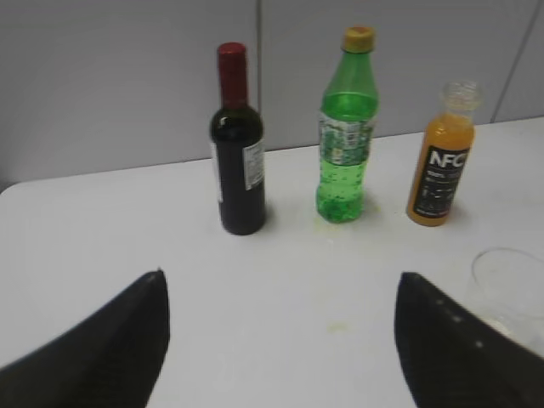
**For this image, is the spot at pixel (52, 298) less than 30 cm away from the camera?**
No.

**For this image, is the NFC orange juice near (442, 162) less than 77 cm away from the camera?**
Yes.

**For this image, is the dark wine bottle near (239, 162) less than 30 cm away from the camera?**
No.

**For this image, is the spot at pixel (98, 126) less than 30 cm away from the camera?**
No.

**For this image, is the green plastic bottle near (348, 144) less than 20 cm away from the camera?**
No.

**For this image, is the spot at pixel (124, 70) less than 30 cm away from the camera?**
No.

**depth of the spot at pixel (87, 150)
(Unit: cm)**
63.4 cm.

